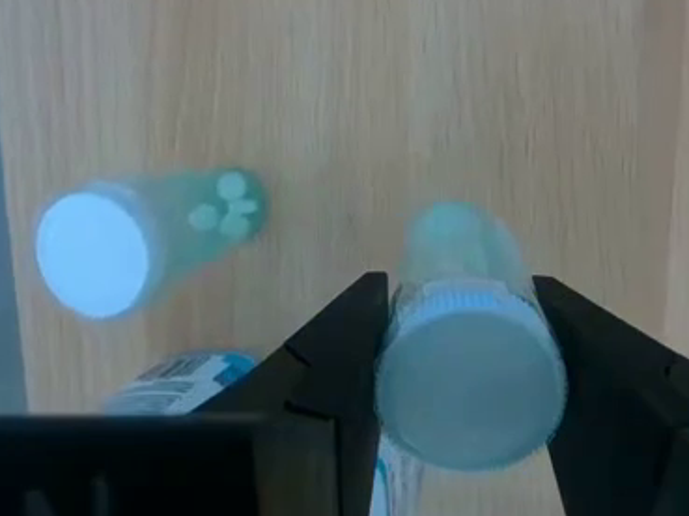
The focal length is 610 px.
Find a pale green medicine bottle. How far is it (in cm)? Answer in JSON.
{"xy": [458, 324], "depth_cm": 7.7}
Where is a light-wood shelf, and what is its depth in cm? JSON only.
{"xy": [365, 45], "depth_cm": 16.5}
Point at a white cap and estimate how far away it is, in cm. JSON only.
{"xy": [471, 391], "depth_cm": 7.8}
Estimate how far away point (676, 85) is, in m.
0.288
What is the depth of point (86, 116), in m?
0.184
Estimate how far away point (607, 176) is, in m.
0.159
